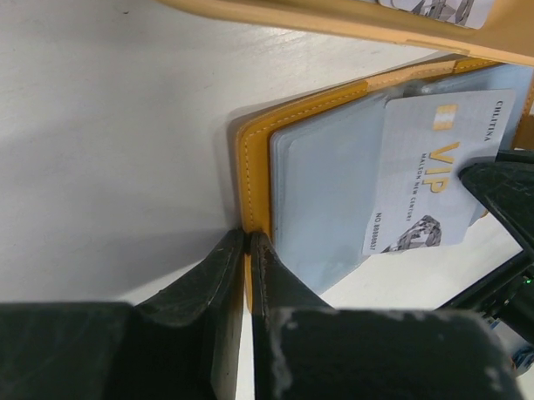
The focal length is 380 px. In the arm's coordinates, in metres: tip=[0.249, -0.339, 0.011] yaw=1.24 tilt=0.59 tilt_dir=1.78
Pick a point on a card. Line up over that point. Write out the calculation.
Card: at (442, 132)
Spot straight below the gripper: (246, 233)
Gap right in the picture ~ 0.085 m
Gap up in the picture ~ 0.031 m
Picture right, in the arm's axes = (cos(yaw), sin(yaw)) = (cos(1.24), sin(1.24)) = (0.325, 0.946)
Picture up, in the arm's axes = (-sin(yaw), cos(yaw)) = (-0.946, 0.325)
Move = gap right * picture right + gap up * picture up = 0.085 * (0.325, 0.946) + 0.031 * (-0.946, 0.325) = (-0.002, 0.090) m
New position = tip + move = (0.249, -0.339) + (-0.002, 0.090) = (0.247, -0.249) m
Length of the move = sqrt((-0.002)**2 + 0.090**2) = 0.090 m
Lined up before the move (within 0.02 m)? 0.090 >= 0.02, so no
